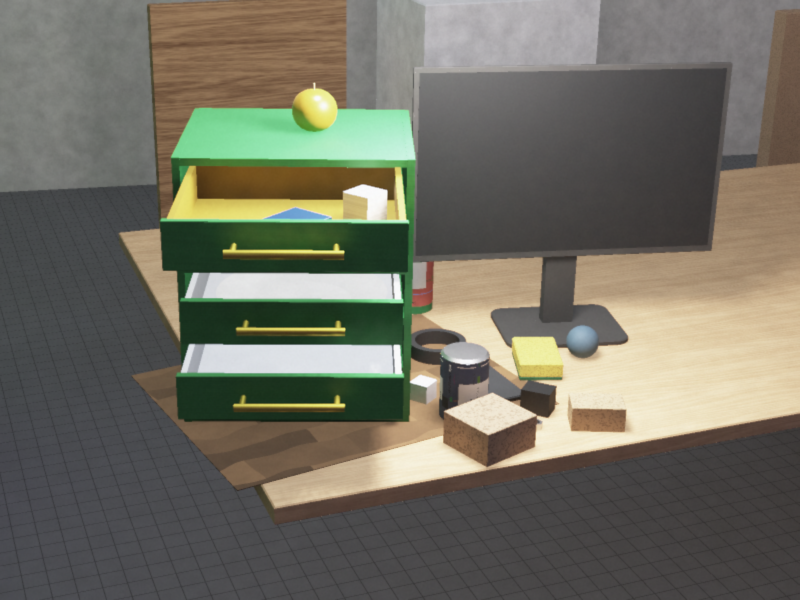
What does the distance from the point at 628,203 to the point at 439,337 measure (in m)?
0.401

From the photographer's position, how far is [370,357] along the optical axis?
6.476 feet

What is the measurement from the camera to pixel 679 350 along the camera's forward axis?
2253 millimetres

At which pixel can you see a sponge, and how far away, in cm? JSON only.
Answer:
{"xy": [537, 359], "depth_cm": 213.2}

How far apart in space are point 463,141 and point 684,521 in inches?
51.79

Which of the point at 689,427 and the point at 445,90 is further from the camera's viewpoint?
the point at 445,90

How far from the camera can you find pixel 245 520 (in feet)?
9.959

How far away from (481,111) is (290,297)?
46.9 cm

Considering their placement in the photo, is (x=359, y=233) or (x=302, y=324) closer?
(x=359, y=233)

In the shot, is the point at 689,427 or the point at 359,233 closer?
the point at 359,233

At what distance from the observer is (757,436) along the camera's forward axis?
3.467 meters

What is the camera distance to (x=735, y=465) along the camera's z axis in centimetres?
331.8

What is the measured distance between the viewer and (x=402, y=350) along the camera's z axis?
1984mm

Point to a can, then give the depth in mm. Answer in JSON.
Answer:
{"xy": [462, 374], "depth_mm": 1939}

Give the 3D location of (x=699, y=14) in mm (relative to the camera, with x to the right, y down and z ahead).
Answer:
(1322, -1261, 5759)

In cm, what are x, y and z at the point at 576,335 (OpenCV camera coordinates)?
(29.6, 6.0, 218.9)

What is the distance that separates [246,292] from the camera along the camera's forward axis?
1974 mm

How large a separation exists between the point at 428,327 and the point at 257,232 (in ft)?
2.484

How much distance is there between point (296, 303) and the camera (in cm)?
179.6
